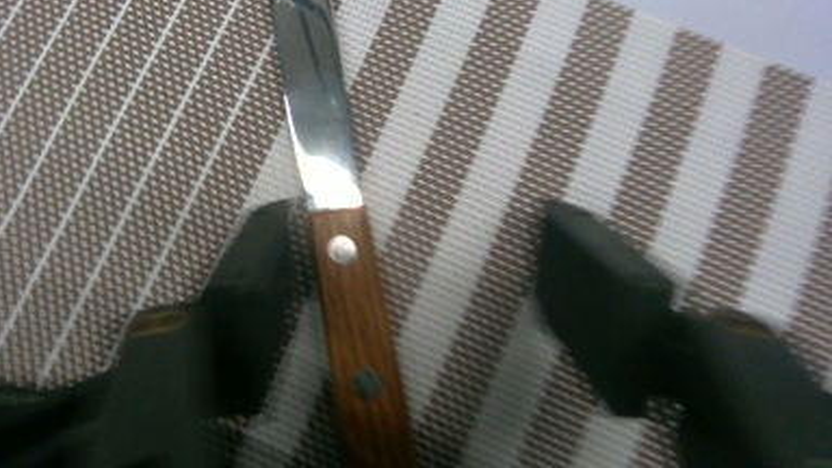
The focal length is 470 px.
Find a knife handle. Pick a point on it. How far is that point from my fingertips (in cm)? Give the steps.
Where the fingertips would meet: at (409, 235), depth: about 11.2 cm
Knife handle: at (358, 330), depth: about 8.1 cm
Forward = object depth - fingertip depth = 8.1 - 11.2 = -3.1 cm
Right of the fingertips: about -1.1 cm
Down from the fingertips: about 1.4 cm
Straight-line distance = sqrt(forward^2 + right^2 + down^2) = sqrt((-3.1)^2 + (-1.1)^2 + 1.4^2) = 3.6 cm
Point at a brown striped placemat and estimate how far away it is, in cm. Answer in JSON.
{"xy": [102, 144], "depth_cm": 11.3}
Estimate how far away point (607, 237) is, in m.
0.076
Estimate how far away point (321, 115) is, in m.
0.108
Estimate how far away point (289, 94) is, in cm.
10.9
